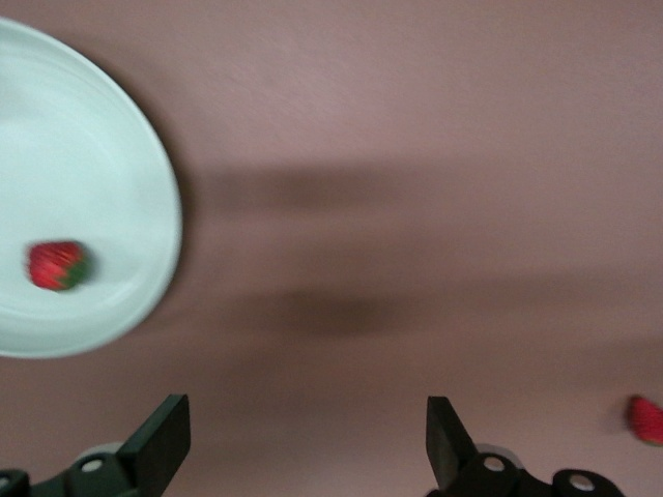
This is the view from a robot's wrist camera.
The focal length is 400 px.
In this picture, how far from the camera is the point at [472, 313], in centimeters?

30.3 cm.

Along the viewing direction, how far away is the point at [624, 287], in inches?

12.1 in.

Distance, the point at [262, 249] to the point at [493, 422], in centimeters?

24.0 cm.

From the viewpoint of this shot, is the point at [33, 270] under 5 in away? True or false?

False.

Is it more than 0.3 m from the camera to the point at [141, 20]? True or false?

False.

